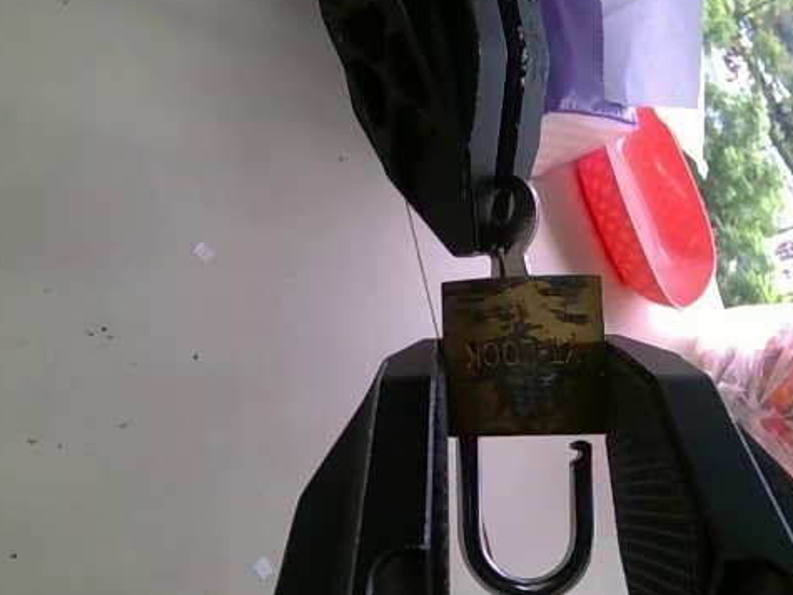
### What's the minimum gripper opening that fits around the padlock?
~0.9 in

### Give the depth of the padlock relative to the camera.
~3.7 in

